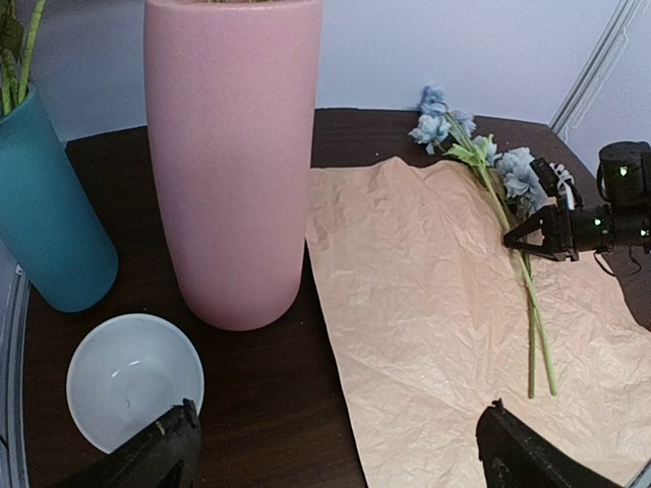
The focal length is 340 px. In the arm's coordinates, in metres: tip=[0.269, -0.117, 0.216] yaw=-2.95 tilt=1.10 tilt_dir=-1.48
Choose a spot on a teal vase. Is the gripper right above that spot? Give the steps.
Teal vase: at (53, 233)
Spot straight below the gripper: (294, 460)
Offset right in the image ~ -0.214 m
Offset up in the image ~ 0.123 m
Image right, in the arm's axes = (cos(yaw), sin(yaw)) = (cos(-2.95), sin(-2.95)) = (-0.982, -0.190)
Image up, in the arm's axes = (-sin(yaw), cos(yaw)) = (0.190, -0.982)
Move = offset right * image right + offset up * image up = -0.214 * (-0.982, -0.190) + 0.123 * (0.190, -0.982) = (0.234, -0.080) m
Goal = tip + move = (0.269, -0.117) + (0.234, -0.080) = (0.503, -0.197) m
Distance to move = sqrt(0.234**2 + (-0.080)**2) = 0.247 m
Lined up (within 0.02 m)? 0.247 >= 0.02, so no
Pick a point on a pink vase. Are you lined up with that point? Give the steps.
Pink vase: at (231, 68)
Spot straight below the gripper: (294, 460)
Offset right in the image ~ -0.054 m
Offset up in the image ~ 0.120 m
Image right, in the arm's axes = (cos(yaw), sin(yaw)) = (cos(-2.95), sin(-2.95)) = (-0.982, -0.190)
Image up, in the arm's axes = (-sin(yaw), cos(yaw)) = (0.190, -0.982)
Move = offset right * image right + offset up * image up = -0.054 * (-0.982, -0.190) + 0.120 * (0.190, -0.982) = (0.076, -0.108) m
Goal = tip + move = (0.269, -0.117) + (0.076, -0.108) = (0.345, -0.225) m
Distance to move = sqrt(0.076**2 + (-0.108)**2) = 0.132 m
Lined up (within 0.02 m)? 0.132 >= 0.02, so no
